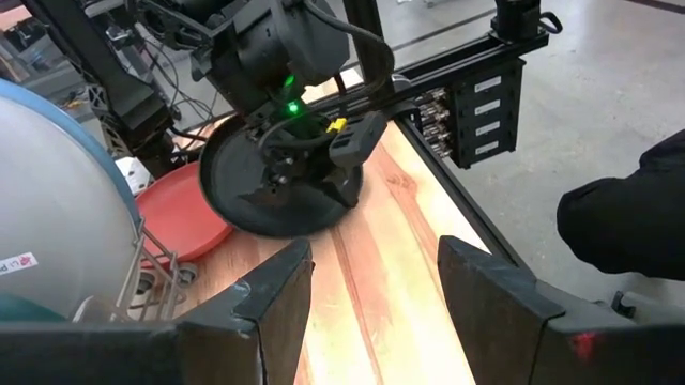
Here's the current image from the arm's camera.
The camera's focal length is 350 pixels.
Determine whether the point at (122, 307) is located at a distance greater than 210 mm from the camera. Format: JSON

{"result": true}

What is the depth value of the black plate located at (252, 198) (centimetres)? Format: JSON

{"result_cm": 32.7}

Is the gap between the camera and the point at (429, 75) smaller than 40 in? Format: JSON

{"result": true}

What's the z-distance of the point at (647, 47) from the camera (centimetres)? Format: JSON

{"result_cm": 173.3}

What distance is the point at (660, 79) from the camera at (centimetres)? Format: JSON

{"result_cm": 154.3}

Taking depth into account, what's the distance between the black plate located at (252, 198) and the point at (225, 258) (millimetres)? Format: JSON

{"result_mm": 136}

